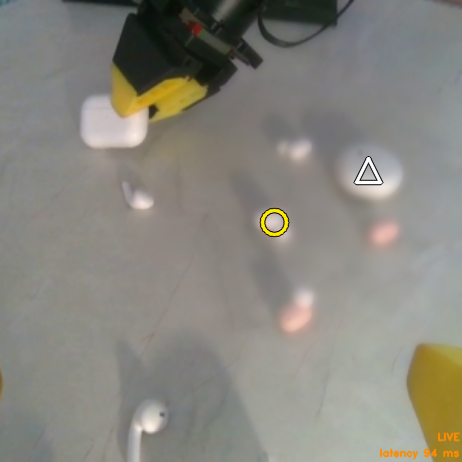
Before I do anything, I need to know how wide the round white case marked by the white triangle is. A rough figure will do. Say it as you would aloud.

five centimetres

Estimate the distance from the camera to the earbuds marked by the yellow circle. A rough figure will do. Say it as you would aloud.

twenty-eight centimetres

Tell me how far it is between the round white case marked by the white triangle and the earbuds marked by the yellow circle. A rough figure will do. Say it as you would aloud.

eight centimetres

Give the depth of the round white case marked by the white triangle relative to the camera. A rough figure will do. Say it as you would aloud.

twenty-nine centimetres

